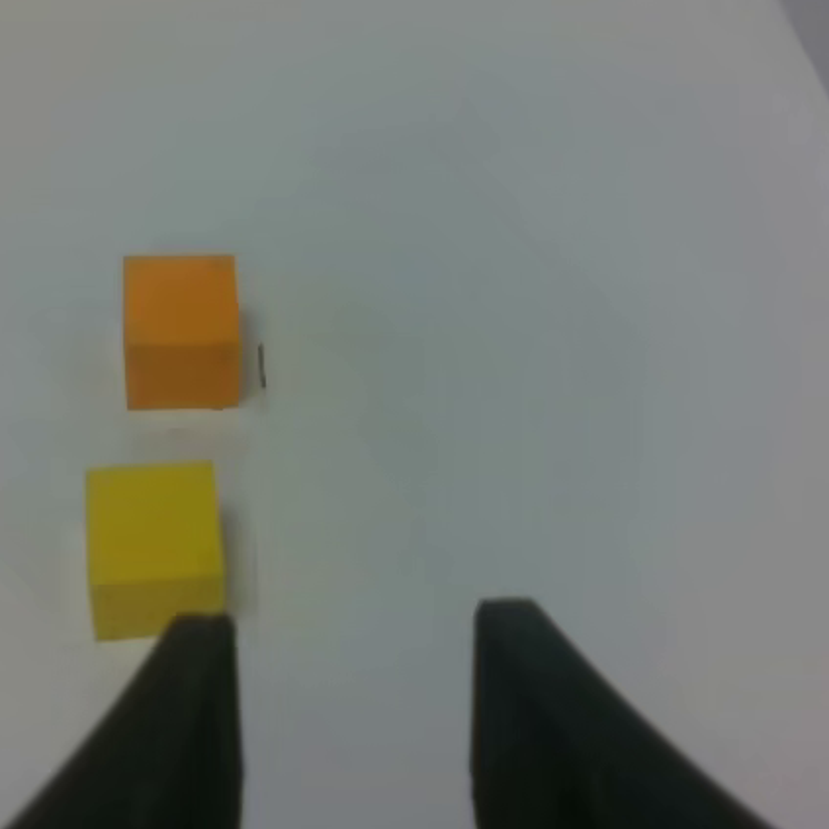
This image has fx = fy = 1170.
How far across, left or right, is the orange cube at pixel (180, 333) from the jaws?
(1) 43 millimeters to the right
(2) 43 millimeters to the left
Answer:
2
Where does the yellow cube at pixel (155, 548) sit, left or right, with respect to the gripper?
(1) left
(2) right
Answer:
1
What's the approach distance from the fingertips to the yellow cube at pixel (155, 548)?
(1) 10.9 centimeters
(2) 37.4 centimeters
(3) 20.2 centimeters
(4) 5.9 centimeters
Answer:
3
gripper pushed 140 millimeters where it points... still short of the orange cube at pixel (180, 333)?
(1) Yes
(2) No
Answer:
1
